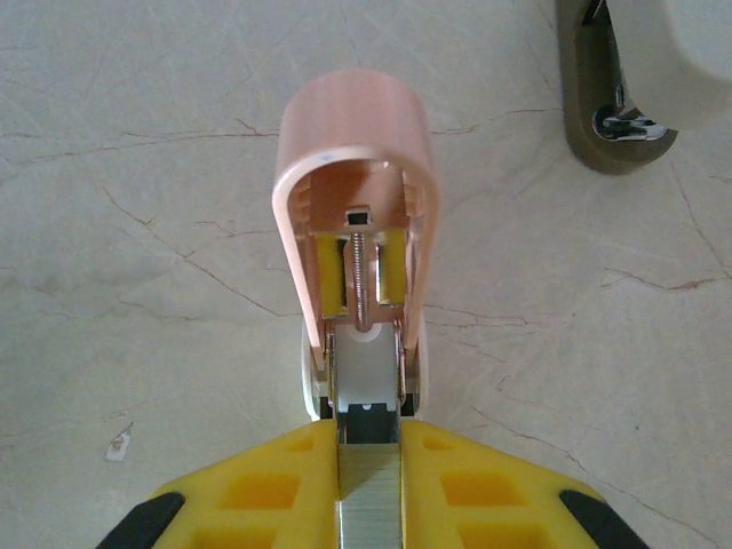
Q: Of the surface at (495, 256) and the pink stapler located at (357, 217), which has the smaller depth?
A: The pink stapler located at (357, 217)
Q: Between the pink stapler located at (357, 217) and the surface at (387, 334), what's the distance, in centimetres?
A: 3.1 cm
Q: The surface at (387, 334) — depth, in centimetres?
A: 9.2 cm
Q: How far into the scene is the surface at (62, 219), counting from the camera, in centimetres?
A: 12.4 cm
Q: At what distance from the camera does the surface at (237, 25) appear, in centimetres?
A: 12.9 cm
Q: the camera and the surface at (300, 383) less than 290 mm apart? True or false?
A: True
